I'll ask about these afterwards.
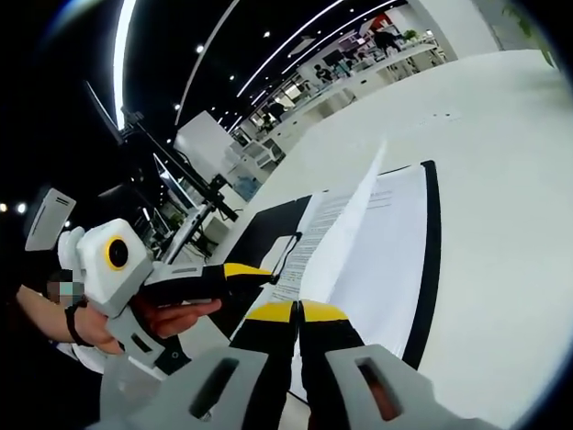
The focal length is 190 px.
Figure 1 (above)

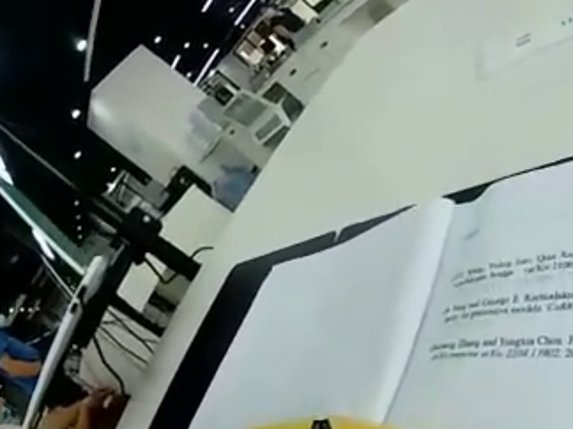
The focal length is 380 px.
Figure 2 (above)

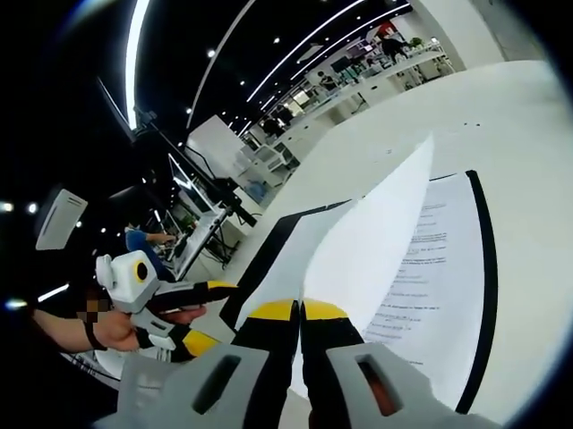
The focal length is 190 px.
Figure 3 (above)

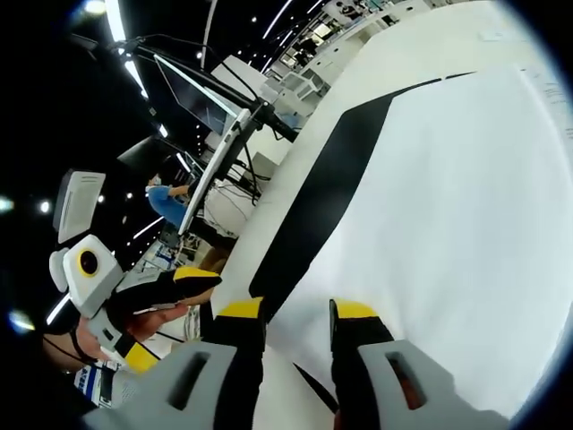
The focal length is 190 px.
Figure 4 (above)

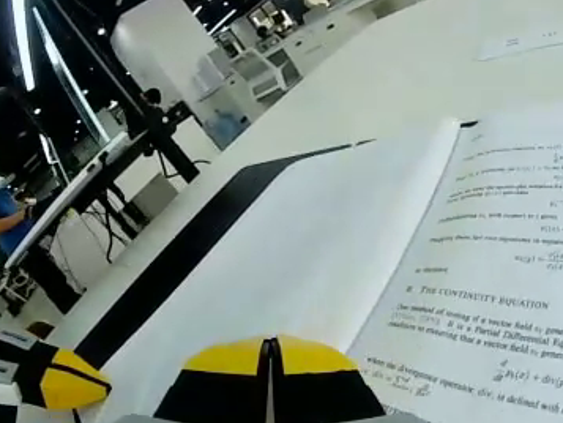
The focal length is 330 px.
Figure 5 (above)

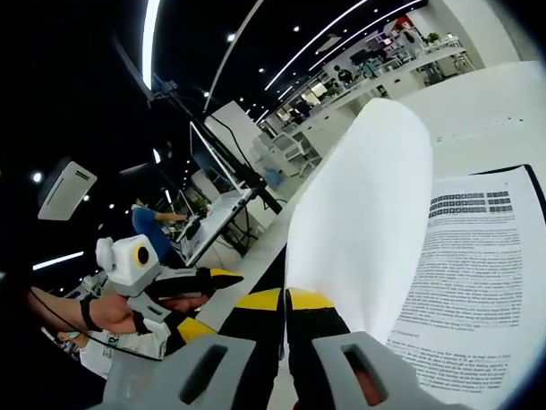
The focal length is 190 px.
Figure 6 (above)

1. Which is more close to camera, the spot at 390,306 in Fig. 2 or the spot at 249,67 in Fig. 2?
the spot at 390,306 in Fig. 2
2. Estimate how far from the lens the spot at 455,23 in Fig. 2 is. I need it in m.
around 0.365 m
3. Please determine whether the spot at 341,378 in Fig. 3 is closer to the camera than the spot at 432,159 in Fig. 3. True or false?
true
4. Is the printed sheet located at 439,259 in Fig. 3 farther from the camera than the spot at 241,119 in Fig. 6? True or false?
false
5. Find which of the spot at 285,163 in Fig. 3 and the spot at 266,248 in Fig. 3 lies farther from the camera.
the spot at 285,163 in Fig. 3
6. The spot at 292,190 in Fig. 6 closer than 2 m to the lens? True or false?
false
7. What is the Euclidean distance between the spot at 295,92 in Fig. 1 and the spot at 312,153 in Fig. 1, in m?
around 5.503 m
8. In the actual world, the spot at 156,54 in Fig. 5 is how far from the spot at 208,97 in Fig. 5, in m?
around 0.980 m
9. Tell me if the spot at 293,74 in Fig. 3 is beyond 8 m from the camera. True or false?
false
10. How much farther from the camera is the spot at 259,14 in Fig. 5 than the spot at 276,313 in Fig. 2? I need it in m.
4.493 m
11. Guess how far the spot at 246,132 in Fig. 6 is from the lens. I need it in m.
around 4.553 m
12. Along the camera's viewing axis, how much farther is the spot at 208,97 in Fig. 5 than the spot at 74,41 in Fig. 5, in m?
around 3.563 m
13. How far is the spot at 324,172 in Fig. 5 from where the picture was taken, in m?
around 0.264 m
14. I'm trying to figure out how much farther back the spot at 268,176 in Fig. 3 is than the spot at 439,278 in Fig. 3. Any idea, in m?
around 3.534 m
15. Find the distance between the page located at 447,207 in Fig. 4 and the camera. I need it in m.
around 0.083 m
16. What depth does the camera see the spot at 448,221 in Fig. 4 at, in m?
around 0.080 m
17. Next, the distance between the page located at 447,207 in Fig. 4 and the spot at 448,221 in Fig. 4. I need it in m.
around 0.010 m
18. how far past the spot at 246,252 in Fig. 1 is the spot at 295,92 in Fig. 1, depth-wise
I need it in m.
around 4.509 m
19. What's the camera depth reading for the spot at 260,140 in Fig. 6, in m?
around 3.696 m
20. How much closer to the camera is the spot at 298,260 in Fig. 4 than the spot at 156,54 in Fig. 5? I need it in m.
3.718 m
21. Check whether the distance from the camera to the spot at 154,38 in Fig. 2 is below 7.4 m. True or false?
true
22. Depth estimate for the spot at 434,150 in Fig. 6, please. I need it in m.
around 0.258 m
